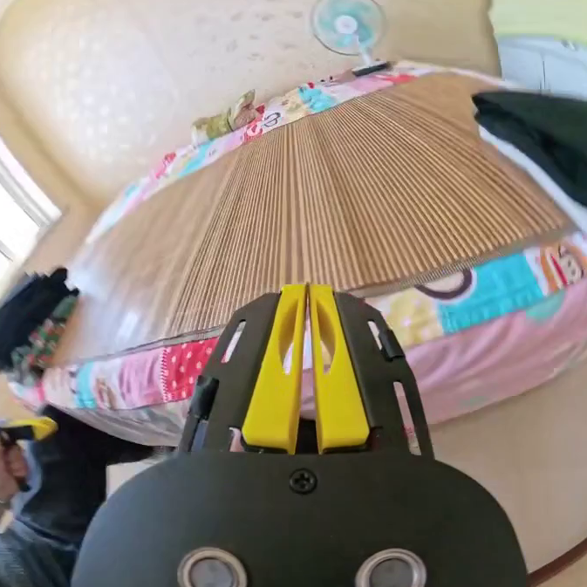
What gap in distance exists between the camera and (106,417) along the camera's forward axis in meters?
0.435

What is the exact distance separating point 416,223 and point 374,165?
0.218m

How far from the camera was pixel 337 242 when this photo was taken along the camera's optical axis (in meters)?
0.369

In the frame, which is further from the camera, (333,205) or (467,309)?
(333,205)

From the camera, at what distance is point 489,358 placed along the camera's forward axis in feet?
0.686

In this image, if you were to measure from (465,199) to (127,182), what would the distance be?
105.61 inches

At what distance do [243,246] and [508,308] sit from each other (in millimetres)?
445

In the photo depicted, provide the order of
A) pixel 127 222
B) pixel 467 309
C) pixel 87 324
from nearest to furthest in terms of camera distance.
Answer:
1. pixel 467 309
2. pixel 87 324
3. pixel 127 222

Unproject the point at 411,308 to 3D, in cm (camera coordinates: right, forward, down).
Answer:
(12.8, 24.7, 1.6)

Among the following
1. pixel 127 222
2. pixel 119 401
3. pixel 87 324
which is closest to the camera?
pixel 119 401

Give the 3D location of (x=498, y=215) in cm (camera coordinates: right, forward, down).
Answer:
(28.0, 25.3, -10.7)

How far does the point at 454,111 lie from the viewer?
1.512 feet

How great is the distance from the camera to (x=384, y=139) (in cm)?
50.9

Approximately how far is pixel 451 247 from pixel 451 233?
1.03 inches

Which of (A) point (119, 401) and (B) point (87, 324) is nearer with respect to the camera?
(A) point (119, 401)

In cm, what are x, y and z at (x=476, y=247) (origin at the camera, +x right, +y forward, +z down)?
(22.5, 24.7, -5.7)

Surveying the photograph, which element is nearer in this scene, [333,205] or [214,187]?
[333,205]

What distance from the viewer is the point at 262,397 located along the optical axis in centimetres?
6.9

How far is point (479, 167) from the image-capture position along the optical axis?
31.6cm

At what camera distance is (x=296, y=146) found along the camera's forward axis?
0.721 m

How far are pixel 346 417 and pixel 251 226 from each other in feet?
1.625

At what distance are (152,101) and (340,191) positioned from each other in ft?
6.773

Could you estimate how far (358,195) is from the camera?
0.416m
